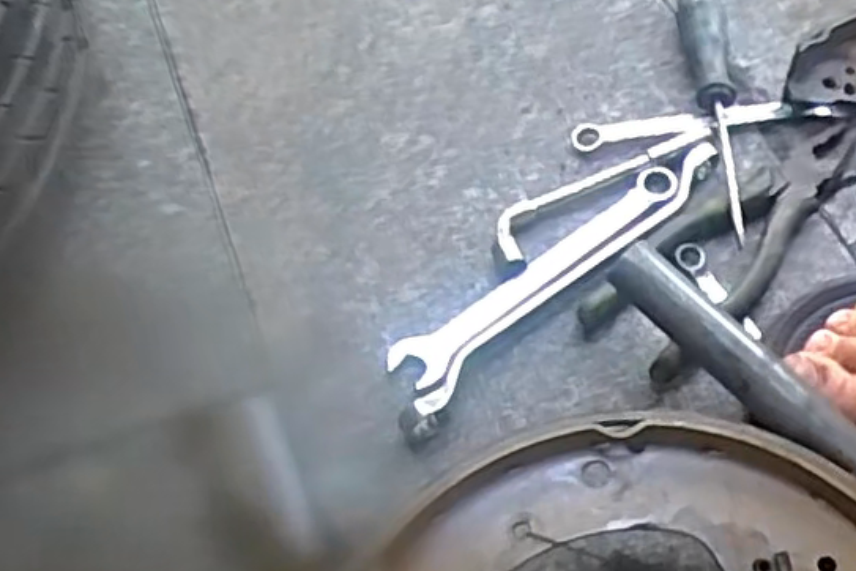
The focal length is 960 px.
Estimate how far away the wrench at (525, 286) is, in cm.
49.6
